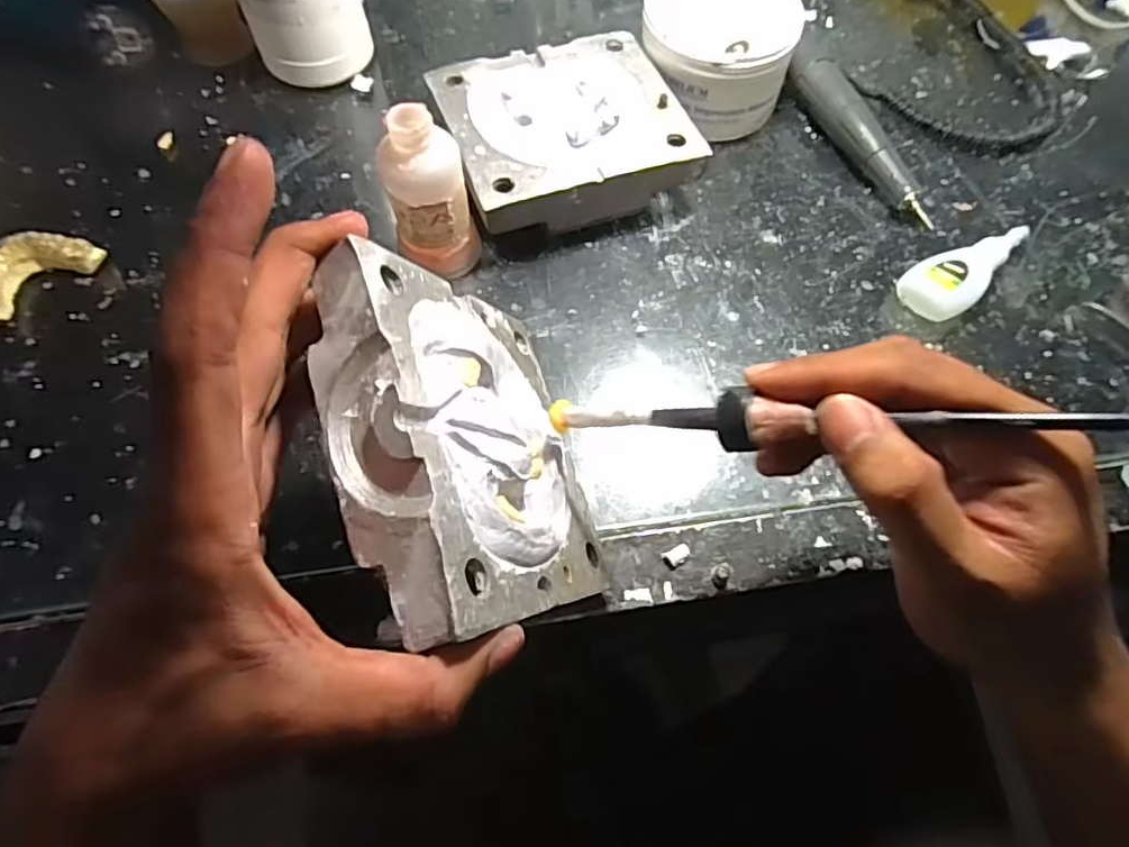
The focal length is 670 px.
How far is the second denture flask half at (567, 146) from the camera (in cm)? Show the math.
Opposite edges: (468, 186), (695, 124)
Real size ≈ 13.4 cm
Apparent size = sqrt((695 - 468)^2 + (186 - 124)^2) = 235 px
Depth = focal length * real size / apparent size = 670 * 13.4 / 235 = 38.2 cm
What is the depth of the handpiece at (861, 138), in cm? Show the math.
Opposite edges: (792, 57), (933, 226)
Real size ≈ 13.6 cm
Apparent size = sqrt((933 - 792)^2 + (226 - 57)^2) = 220 px
Depth = focal length * real size / apparent size = 670 * 13.6 / 220 = 41.4 cm
